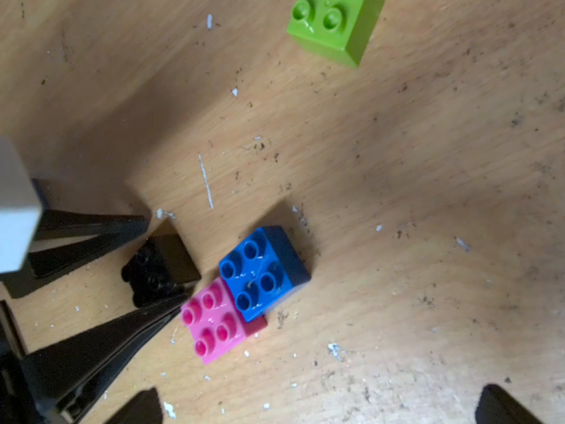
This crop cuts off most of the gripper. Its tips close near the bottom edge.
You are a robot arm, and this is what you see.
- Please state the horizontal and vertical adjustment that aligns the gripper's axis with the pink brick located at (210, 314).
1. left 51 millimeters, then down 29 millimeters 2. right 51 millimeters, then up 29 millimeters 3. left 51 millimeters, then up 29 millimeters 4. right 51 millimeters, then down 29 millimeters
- 1
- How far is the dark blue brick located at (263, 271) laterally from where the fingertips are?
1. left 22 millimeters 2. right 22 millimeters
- 1
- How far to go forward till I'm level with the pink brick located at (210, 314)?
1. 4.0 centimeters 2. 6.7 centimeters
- 2
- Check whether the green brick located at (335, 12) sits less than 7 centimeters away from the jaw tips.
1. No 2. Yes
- 1
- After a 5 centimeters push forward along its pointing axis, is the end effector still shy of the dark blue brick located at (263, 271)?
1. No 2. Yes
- 2
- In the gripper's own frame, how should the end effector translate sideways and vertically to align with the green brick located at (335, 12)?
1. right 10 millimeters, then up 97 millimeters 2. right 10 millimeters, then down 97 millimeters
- 1
